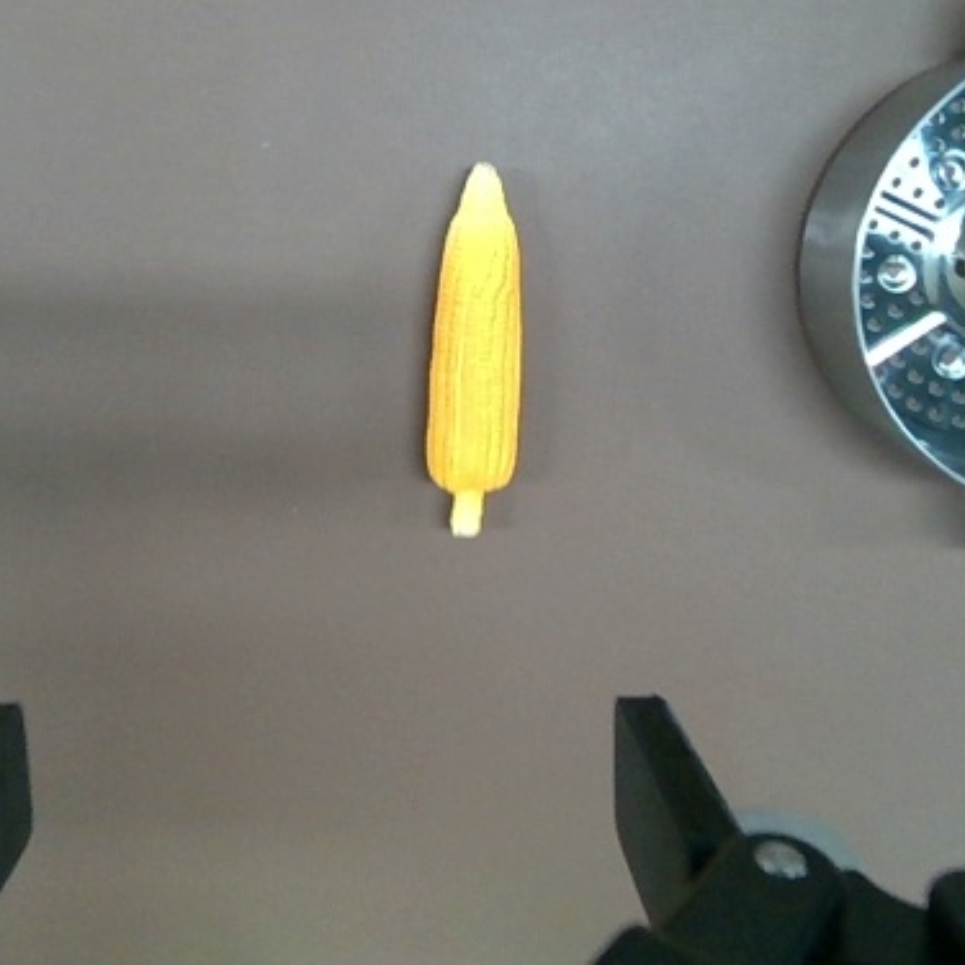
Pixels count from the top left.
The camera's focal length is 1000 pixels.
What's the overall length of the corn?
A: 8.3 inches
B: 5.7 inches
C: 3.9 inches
A
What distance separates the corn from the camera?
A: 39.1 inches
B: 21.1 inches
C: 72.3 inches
B
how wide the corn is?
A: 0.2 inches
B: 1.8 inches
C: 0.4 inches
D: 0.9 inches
B
